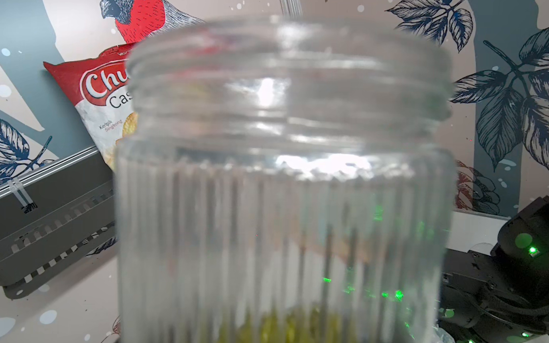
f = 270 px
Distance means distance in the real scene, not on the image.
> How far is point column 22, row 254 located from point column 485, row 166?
89.9 cm
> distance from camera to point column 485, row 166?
68.6 cm
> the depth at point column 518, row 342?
26.2 cm
